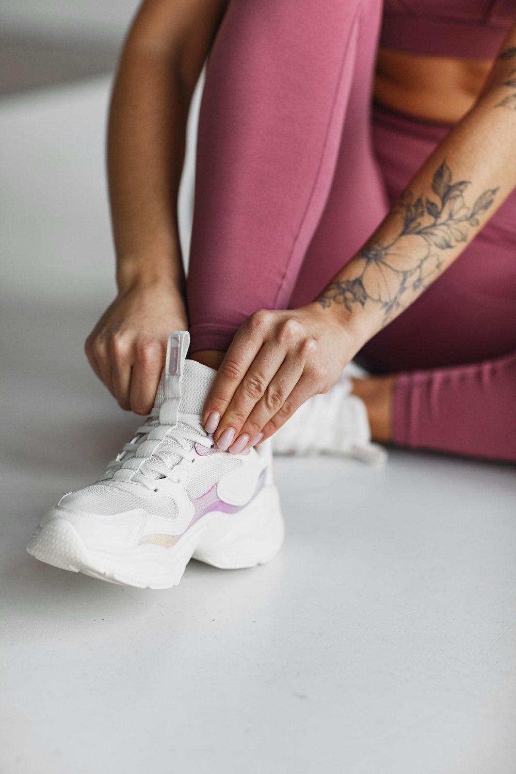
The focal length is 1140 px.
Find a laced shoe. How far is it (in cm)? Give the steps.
Position in the image: (168, 496)
Edge pixels: (64, 568), (266, 442)
Size in pixels = √((266 − 64)² + (568 − 442)²) = 238 px
Actual size ≈ 20.8 cm
Distance = focal length × actual size / size in pixels = 1140 × 20.8 / 238 = 99.6 cm
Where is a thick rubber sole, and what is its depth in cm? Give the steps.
Position in the image: (171, 563)
Edge pixels: (32, 554), (282, 533)
Size in pixels = √((282 − 32)² + (554 − 533)²) = 251 px
Actual size ≈ 21.6 cm
Distance = focal length × actual size / size in pixels = 1140 × 21.6 / 251 = 98.1 cm
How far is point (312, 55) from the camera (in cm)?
106.8
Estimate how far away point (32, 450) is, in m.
1.271
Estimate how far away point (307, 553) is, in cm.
109.1
